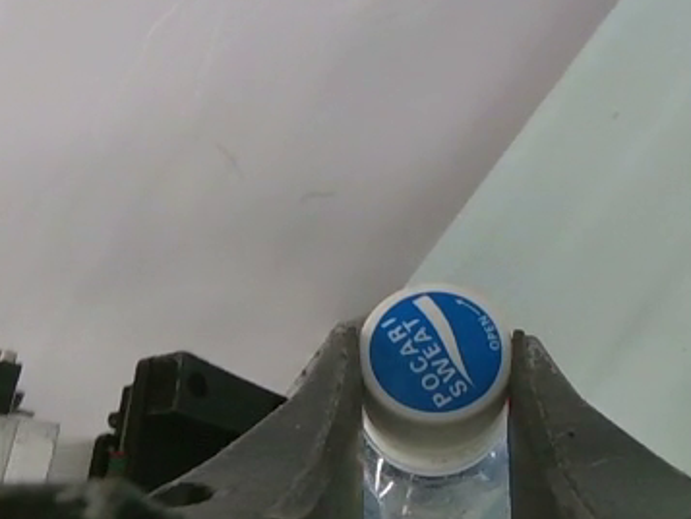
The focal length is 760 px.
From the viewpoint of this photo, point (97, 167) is 0.729 m away.
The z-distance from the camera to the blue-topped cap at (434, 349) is 0.136 m.
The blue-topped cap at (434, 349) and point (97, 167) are 0.647 m apart.
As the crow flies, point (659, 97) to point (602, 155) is 0.068 m.
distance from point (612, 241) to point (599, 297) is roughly 0.049 m
